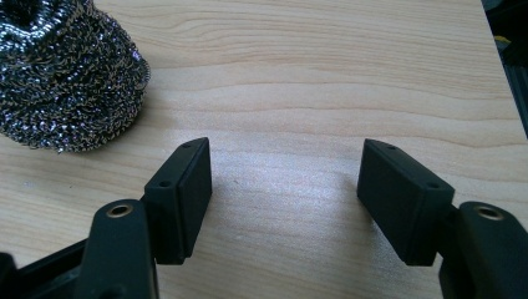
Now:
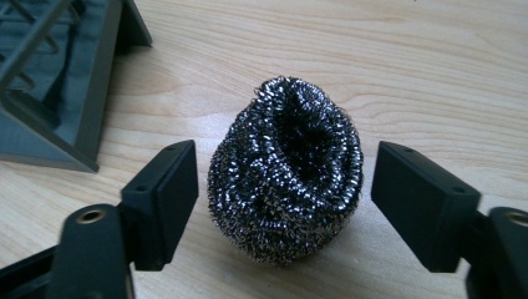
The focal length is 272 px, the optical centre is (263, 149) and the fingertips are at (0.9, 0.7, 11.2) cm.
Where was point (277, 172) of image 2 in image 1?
out of view
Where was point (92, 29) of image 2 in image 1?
out of view
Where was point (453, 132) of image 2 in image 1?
[270, 40]
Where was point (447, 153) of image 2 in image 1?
[263, 56]
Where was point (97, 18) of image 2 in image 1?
out of view
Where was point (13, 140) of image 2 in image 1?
out of view
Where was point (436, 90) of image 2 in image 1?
[260, 10]
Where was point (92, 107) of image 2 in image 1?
out of view
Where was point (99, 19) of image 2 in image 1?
out of view
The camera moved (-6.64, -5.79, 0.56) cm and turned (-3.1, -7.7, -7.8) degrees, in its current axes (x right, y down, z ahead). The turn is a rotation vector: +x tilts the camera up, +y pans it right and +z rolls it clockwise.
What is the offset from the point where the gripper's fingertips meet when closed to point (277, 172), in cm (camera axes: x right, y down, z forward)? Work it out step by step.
Match in image 1: out of view, so can't triangulate
Estimated depth ~ 7.5 cm
Right of the camera = (x - centre x) * depth / focal length = (277 - 263) * 7.5 / 272 = 0.4 cm
Down from the camera = (y - centre y) * depth / focal length = (172 - 149) * 7.5 / 272 = 0.6 cm
From the fingertips = (right, down, depth) - fingertips = (0.4, 0.6, 7.5) - (0.9, 0.7, 11.2) = (-0.5, -0.1, -3.7) cm
Between the fingers? maybe
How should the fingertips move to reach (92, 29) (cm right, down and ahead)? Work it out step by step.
Match in image 1: out of view, so can't triangulate
Estimated depth ~ 13.7 cm
Right of the camera = (x - centre x) * depth / focal length = (92 - 263) * 13.7 / 272 = -8.6 cm
Down from the camera = (y - centre y) * depth / focal length = (29 - 149) * 13.7 / 272 = -6.0 cm
From the fingertips = (right, down, depth) - fingertips = (-8.6, -6.0, 13.7) - (0.9, 0.7, 11.2) = (-9.5, -6.7, 2.5) cm
Between the fingers? no
